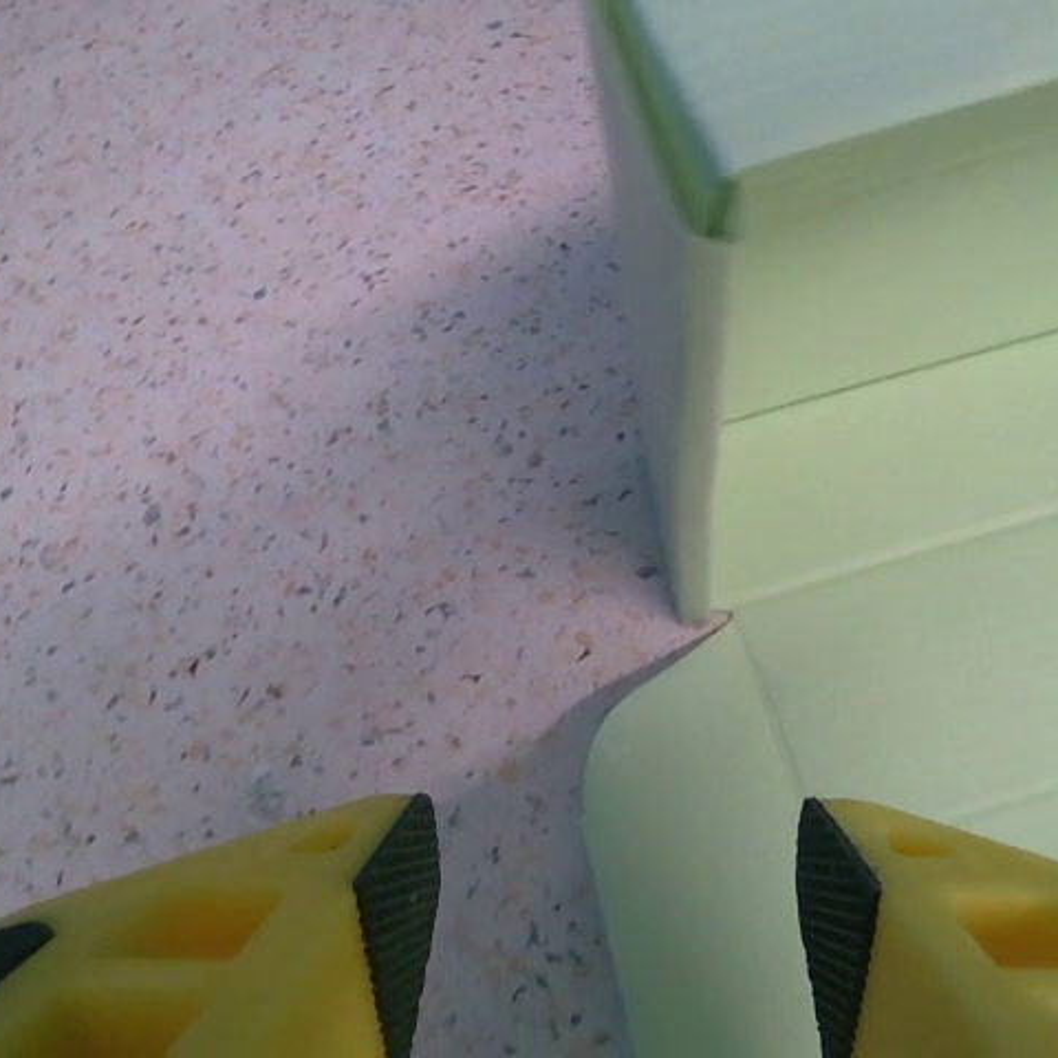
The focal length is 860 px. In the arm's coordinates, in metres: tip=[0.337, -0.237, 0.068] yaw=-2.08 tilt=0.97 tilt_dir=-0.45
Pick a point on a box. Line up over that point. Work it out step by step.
Box: at (693, 838)
Where the gripper would land: (648, 894)
Gap right in the image ≈ 0.008 m
Gap up in the image ≈ 0.009 m
Image right, in the arm's axes = (cos(yaw), sin(yaw)) = (cos(-2.08), sin(-2.08)) = (-0.487, -0.873)
Image up, in the arm's axes = (-sin(yaw), cos(yaw)) = (0.873, -0.487)
Move = gap right × image right + gap up × image up = 0.008 × (-0.487, -0.873) + 0.009 × (0.873, -0.487) = (0.004, -0.011) m
Target = tip + move = (0.337, -0.237) + (0.004, -0.011) = (0.341, -0.248) m
Distance to move = √(0.004² + (-0.011)²) = 0.012 m
Lined up before moving (within 0.02 m)? 0.012 < 0.02, so yes
